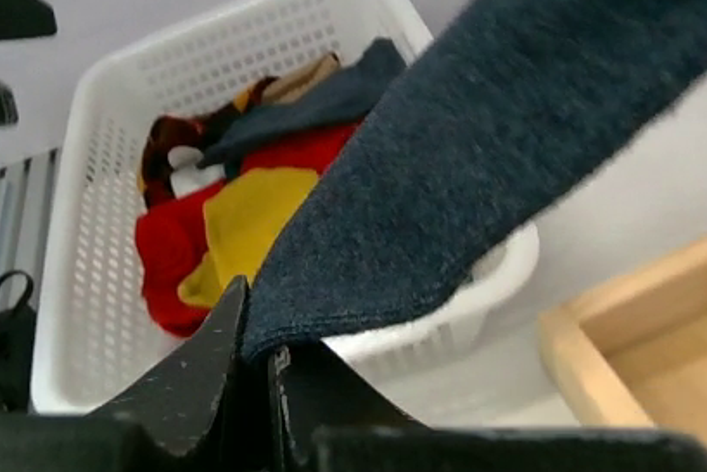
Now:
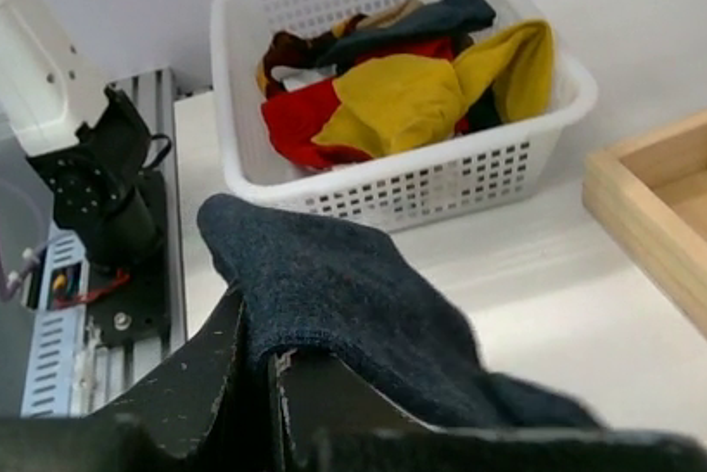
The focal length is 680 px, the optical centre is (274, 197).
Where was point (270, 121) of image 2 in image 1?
[143, 251]
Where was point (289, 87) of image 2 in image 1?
[177, 189]
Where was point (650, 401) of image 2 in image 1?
out of view
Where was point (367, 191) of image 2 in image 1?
hidden
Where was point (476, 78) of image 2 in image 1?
hidden
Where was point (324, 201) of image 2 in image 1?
hidden
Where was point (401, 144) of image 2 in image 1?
hidden
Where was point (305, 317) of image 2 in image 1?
on the gripper
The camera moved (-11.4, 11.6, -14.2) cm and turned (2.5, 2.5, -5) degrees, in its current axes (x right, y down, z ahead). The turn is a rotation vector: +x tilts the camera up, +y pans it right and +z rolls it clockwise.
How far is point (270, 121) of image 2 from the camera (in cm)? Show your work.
Match in image 1: (143, 251)
Lens distortion: small
Without the rotation = (143, 251) rotated by (-2.5, -2.5, 5) degrees = (106, 268)
Parallax in x = 106 − 270 = -164 px
Pixels from centre = 106 − 274 = -168 px
Depth = (focal length × move right − pixels from centre × move ahead) / parallax = (680 × (-11.4) − (-168) × (-14.2)) / (-164) = (-7752 − 2385.6) / (-164) = -10137.6 / (-164) = 61.8 cm
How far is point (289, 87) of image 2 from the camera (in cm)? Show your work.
Match in image 1: (177, 189)
Lens distortion: small
Without the rotation = (177, 189) rotated by (-2.5, -2.5, 5) degrees = (146, 209)
Parallax in x = 146 − 289 = -143 px
Pixels from centre = 146 − 274 = -128 px
Depth = (focal length × move right − pixels from centre × move ahead) / parallax = (680 × (-11.4) − (-128) × (-14.2)) / (-143) = (-7752 − 1817.6) / (-143) = -9569.6 / (-143) = 66.9 cm
